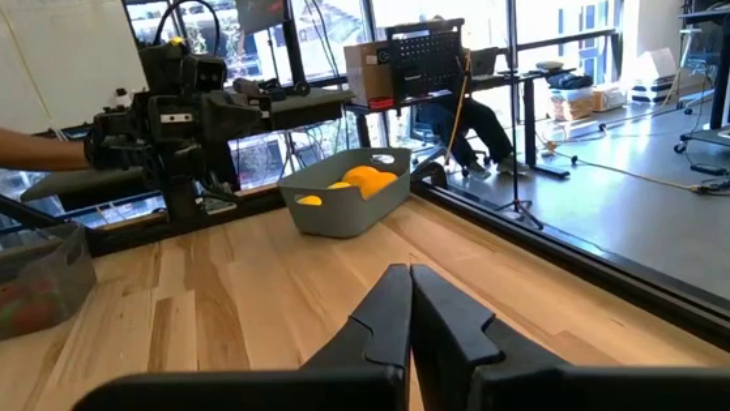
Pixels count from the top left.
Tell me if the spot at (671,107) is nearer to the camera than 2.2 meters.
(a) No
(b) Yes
a

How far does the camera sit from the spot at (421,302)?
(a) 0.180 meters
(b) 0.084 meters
b

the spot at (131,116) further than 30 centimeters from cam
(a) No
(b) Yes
b

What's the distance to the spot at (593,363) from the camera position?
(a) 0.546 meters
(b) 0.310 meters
b

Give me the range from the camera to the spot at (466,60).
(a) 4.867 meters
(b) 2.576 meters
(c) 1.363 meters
b

